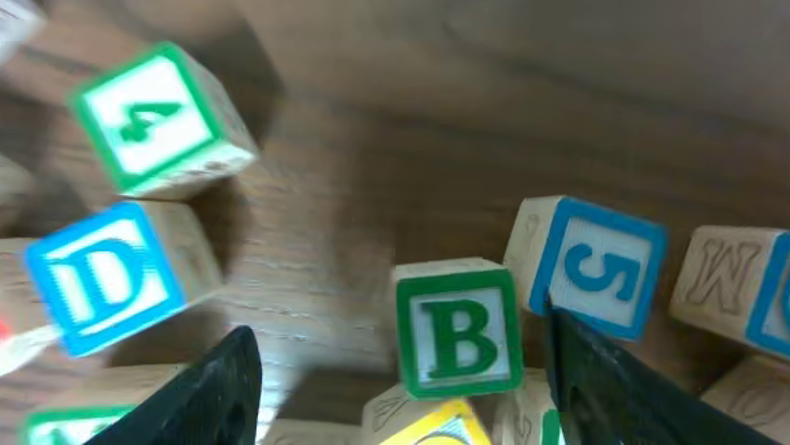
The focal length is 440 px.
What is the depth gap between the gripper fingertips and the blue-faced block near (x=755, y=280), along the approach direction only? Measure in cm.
2 centimeters

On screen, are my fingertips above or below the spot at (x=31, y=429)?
above

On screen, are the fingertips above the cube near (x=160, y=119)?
no

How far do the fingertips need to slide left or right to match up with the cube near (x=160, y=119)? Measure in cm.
6 centimeters left

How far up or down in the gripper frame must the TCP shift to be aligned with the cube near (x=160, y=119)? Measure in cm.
4 centimeters up

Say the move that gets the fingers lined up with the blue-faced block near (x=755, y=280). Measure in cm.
9 centimeters right and 0 centimeters up

